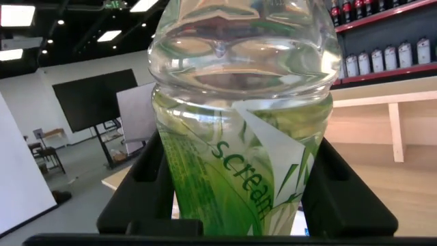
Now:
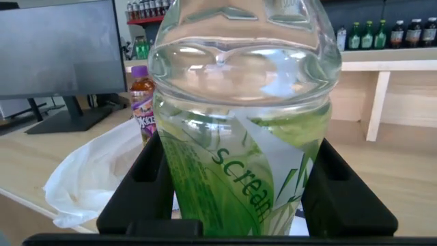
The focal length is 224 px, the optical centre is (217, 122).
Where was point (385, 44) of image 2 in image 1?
out of view
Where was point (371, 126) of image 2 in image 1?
[395, 149]
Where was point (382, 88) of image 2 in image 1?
[395, 115]
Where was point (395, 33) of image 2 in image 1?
out of view
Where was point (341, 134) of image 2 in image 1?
[374, 156]
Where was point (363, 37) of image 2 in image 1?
out of view
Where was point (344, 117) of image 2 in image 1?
[384, 140]
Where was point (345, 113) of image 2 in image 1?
[384, 137]
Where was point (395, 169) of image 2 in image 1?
[409, 184]
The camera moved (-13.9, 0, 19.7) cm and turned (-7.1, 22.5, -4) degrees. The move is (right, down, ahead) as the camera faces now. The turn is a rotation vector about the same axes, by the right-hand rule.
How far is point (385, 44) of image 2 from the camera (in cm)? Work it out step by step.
Same point in image 1: out of view, so can't triangulate
Depth ≈ 163.3 cm
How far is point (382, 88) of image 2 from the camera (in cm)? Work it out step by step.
Same point in image 1: (395, 115)
Lens distortion: small
With the camera's turn undone = (395, 115) rotated by (7.1, -22.5, 4) degrees = (283, 98)
Shift in x = 283 − 382 = -99 px
Pixels from centre = 283 − 217 = 66 px
Depth = (focal length × move right − pixels from centre × move ahead) ÷ shift = (224 × (-13.9) − 66 × 19.7) ÷ (-99) = (-3113.6 − 1300.2) ÷ (-99) = -4413.8 ÷ (-99) = 44.6 cm
